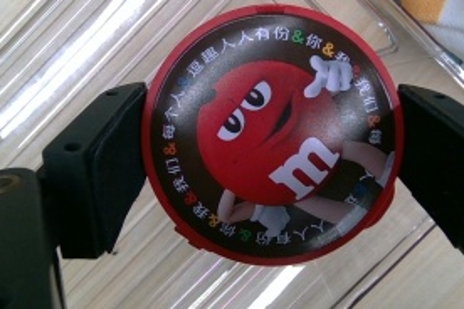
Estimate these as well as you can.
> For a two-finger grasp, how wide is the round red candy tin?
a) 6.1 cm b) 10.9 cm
a)
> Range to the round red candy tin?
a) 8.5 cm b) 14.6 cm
a)
